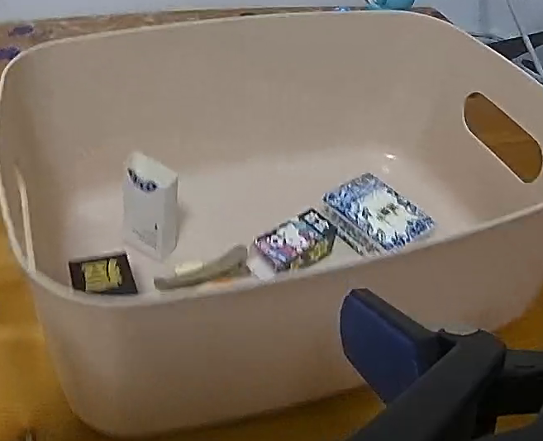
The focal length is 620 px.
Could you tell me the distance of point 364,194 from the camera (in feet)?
1.33

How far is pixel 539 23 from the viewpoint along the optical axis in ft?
2.65

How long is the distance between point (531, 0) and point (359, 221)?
23.13 inches

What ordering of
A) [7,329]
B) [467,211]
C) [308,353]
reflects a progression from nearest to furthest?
[308,353] → [7,329] → [467,211]

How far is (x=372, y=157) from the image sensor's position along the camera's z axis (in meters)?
0.46

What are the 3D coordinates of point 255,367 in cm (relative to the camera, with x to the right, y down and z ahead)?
(-0.5, 6.0, 24.6)

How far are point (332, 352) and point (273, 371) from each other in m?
0.03

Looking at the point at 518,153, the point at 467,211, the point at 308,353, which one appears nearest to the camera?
the point at 308,353

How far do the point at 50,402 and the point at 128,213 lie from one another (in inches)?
4.80

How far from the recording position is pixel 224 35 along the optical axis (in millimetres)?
366

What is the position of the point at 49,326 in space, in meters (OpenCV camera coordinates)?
(-0.082, 0.041, 0.218)

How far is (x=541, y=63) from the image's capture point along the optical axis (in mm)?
743

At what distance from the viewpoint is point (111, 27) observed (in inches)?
24.20

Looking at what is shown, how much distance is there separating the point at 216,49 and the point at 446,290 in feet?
0.67

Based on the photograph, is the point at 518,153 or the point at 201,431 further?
the point at 518,153

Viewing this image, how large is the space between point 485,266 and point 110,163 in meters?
0.24

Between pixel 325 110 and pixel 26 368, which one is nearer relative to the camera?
pixel 26 368

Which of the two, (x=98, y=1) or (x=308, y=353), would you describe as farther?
(x=98, y=1)

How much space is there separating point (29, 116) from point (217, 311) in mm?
188

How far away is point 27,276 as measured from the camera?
0.654ft

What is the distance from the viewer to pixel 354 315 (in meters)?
0.14

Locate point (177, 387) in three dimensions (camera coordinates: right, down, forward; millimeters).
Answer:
(-36, 68, 240)

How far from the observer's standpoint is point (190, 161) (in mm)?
411
